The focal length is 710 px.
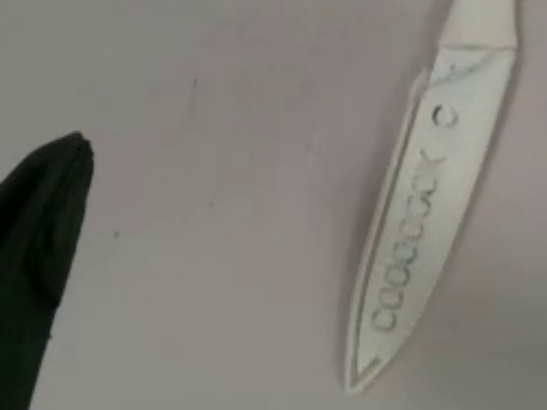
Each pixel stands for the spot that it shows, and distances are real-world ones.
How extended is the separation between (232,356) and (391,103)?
3.66 inches

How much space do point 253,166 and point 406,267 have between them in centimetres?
5.6

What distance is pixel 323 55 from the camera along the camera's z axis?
0.716 ft

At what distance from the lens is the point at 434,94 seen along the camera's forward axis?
0.204m

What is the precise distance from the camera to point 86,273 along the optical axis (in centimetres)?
23.4

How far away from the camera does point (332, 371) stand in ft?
0.727

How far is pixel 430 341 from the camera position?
8.48 inches

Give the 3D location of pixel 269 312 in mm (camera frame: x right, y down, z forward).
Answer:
(-1, 34, 224)

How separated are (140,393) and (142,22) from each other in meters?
0.118

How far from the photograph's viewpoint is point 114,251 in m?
0.232

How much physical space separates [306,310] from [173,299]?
42 millimetres

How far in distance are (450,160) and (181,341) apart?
101mm

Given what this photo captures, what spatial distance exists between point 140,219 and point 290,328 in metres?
0.059

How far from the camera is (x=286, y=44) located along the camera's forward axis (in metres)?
0.220

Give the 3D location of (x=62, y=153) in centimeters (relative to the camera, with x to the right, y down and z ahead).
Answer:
(-3.2, -0.8, 11.1)

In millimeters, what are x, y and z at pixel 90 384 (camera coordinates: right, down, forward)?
(-59, 58, 236)

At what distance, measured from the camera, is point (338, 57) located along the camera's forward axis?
8.56 inches

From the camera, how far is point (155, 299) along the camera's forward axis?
0.756ft
